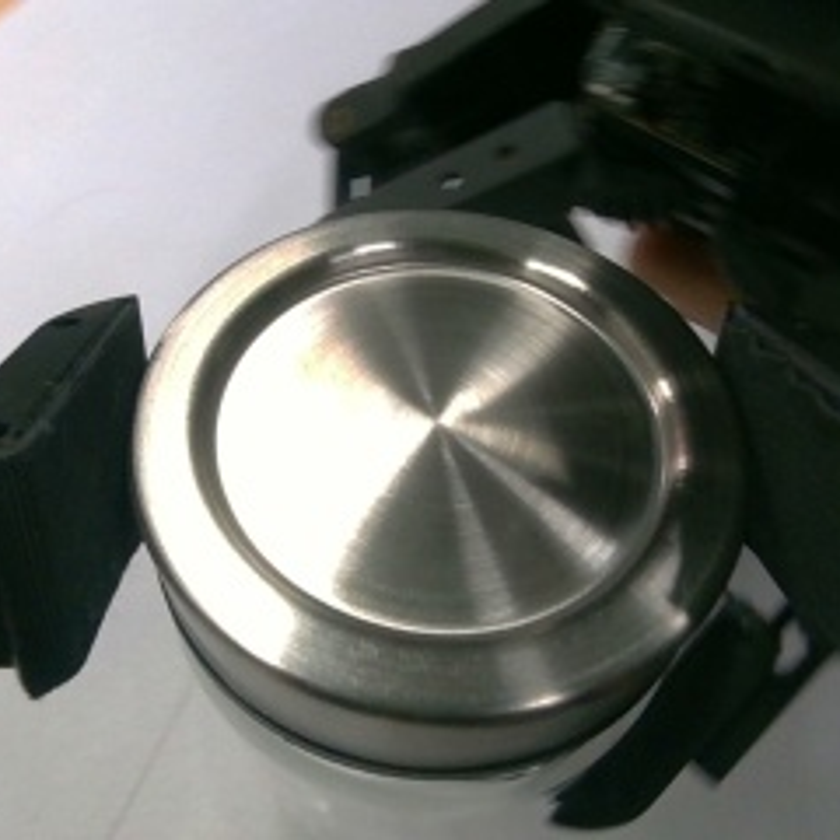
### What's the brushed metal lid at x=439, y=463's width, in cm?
about 6.5 centimetres

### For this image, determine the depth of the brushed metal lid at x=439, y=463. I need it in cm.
about 8.2 centimetres

